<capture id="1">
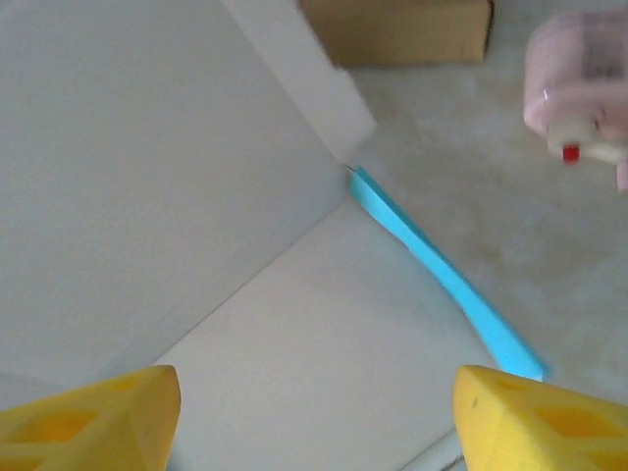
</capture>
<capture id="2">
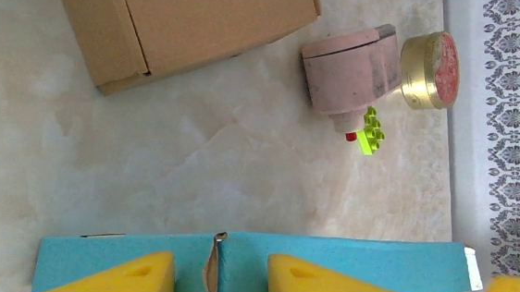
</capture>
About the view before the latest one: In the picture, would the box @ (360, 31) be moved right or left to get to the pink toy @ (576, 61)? right
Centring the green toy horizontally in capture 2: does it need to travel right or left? left
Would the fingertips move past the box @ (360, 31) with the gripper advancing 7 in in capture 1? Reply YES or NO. NO
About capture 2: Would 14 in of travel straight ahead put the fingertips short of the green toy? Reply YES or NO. NO
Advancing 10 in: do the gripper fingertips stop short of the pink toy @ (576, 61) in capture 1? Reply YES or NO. NO
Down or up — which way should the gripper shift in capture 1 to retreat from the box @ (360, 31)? down
